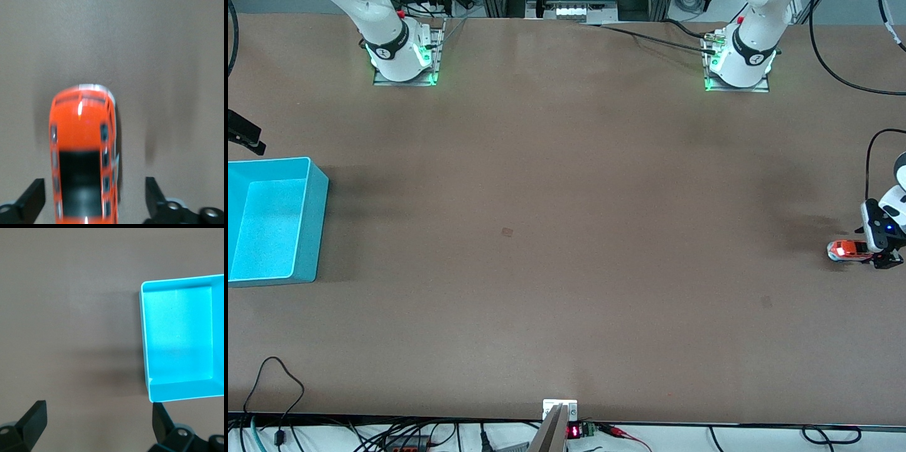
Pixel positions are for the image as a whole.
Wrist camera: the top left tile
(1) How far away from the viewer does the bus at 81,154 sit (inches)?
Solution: That's 5.4 in.
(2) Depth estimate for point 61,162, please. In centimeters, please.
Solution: Its depth is about 13.8 cm.
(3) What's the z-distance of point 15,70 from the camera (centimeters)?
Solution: Roughly 16.5 cm.
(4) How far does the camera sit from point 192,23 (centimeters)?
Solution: Somewhere near 16.1 cm.
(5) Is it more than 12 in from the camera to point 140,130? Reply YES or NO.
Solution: NO.
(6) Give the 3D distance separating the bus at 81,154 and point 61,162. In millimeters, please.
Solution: approx 18 mm
